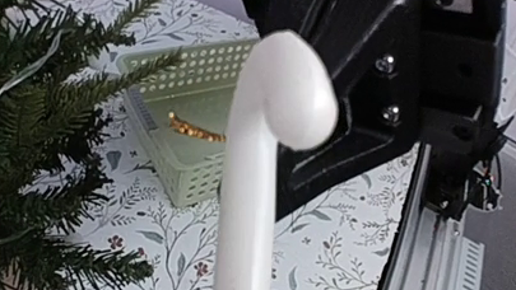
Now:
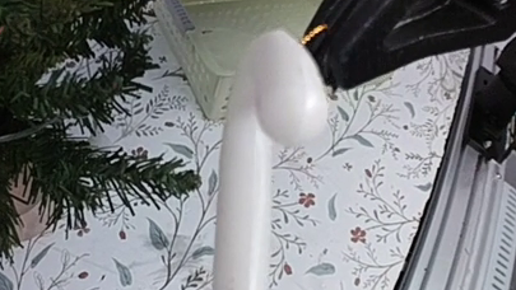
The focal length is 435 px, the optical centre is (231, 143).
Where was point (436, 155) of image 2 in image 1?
[393, 221]
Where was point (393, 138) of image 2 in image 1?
[350, 209]
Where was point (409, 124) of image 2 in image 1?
[366, 194]
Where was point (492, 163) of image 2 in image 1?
[450, 221]
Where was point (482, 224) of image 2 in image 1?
[441, 280]
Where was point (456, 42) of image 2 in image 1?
moved
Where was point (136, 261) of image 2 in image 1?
out of view
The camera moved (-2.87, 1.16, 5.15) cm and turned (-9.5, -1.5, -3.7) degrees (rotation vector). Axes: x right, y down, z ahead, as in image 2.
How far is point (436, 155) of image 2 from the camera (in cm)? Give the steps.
Match in image 1: (393, 221)
Lens distortion: too large to triangulate
Estimated depth ≈ 50.3 cm
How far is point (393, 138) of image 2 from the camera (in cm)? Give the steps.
Match in image 1: (350, 209)
Lens distortion: too large to triangulate
Estimated depth ≈ 50.1 cm
